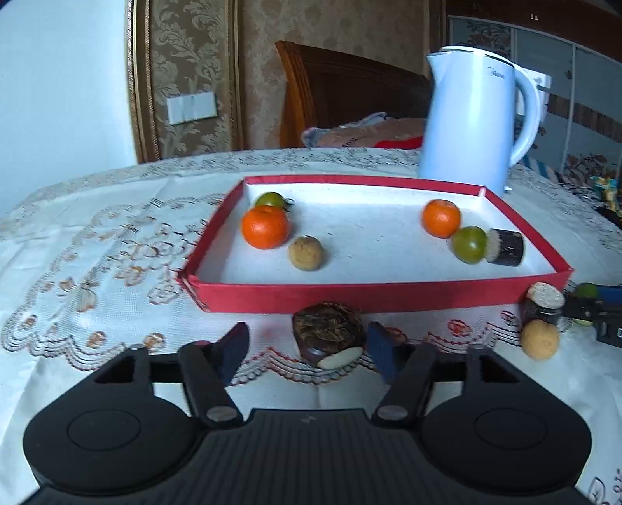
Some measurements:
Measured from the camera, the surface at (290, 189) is 0.338 m away.
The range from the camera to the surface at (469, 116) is 0.324 m.
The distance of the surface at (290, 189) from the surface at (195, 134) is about 0.734 m.
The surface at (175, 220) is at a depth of 0.321 m.
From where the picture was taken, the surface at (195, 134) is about 0.879 m away.
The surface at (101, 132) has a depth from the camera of 0.658 m.
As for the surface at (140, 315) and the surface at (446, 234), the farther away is the surface at (446, 234).
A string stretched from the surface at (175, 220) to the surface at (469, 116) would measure 0.412 m.
